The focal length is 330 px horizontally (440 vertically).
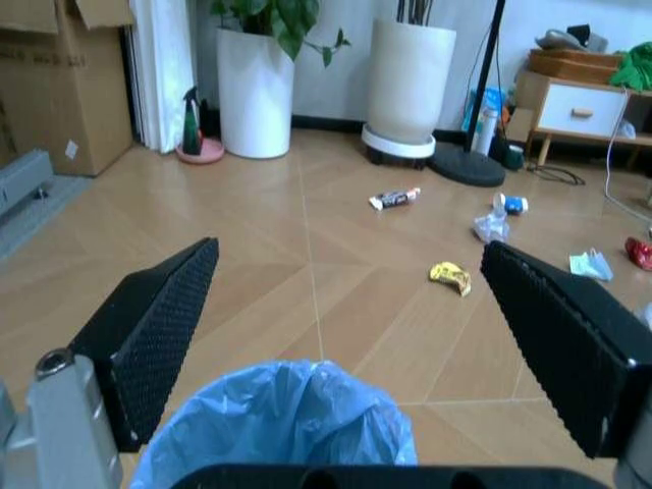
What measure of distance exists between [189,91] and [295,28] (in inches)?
18.94

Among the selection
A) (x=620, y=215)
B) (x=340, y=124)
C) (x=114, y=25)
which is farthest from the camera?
(x=340, y=124)

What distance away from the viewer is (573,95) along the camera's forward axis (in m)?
1.809

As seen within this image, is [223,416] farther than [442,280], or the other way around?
[442,280]

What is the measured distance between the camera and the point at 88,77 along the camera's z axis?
1145 millimetres

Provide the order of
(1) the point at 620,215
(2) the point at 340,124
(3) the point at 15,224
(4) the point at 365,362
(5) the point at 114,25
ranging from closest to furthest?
1. (4) the point at 365,362
2. (3) the point at 15,224
3. (5) the point at 114,25
4. (1) the point at 620,215
5. (2) the point at 340,124

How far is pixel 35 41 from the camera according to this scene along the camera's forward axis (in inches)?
40.95

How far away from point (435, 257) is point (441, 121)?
1283 millimetres

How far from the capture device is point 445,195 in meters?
1.486

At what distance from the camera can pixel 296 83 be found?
1957 mm

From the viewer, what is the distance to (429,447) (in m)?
0.591

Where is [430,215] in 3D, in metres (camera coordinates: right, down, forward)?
(0.427, -0.094, 1.311)

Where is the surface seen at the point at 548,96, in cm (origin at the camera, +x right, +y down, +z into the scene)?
(124.8, -62.5, 180.9)

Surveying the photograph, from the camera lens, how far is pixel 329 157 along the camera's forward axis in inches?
66.65

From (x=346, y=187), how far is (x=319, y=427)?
112.6cm

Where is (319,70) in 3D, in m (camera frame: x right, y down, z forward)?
(-0.021, -0.780, 1.946)

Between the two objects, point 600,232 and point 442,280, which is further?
point 600,232

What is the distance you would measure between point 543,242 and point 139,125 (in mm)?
1720

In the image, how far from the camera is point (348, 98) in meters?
2.011

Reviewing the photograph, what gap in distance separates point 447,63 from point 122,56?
4.742ft

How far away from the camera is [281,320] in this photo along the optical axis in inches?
31.14

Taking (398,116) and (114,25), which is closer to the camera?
(114,25)

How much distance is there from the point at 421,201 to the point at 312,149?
0.634 m
